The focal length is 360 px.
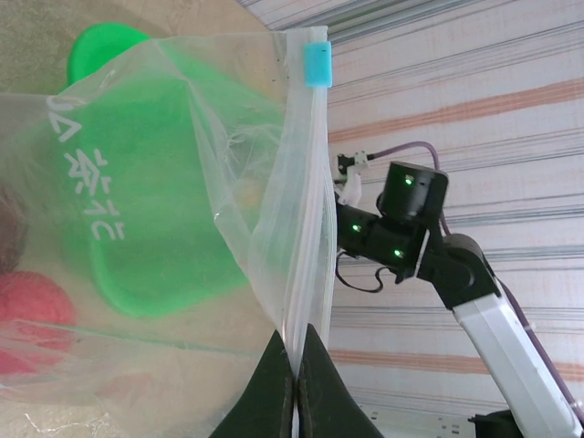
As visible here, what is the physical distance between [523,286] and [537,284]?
2.4 cm

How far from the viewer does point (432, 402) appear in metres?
0.771

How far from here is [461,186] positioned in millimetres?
735

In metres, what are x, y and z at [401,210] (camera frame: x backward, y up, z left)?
(-0.403, 0.007, -0.129)

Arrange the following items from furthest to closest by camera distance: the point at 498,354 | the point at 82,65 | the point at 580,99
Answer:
the point at 580,99, the point at 498,354, the point at 82,65

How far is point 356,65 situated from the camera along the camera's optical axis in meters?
0.817

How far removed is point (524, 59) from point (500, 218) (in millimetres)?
310

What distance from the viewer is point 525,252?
69.1cm

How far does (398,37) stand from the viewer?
777 mm

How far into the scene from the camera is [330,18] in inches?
31.88

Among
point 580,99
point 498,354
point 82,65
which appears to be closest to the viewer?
point 82,65

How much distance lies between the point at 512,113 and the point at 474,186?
156mm

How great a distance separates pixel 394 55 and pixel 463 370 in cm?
69.4

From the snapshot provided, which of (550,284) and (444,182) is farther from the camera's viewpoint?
(550,284)

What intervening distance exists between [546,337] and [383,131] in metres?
0.524

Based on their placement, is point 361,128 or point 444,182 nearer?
point 444,182

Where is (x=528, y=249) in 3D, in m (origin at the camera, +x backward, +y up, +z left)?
(-0.689, -0.064, -0.471)

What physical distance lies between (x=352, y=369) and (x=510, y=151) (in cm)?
58.8

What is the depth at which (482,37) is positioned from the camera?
2.327ft

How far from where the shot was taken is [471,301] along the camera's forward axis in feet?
1.210

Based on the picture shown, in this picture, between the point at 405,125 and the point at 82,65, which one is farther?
the point at 405,125

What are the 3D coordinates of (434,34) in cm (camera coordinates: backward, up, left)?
(-74.5, 38.6, -31.0)

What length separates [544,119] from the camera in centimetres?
67.1
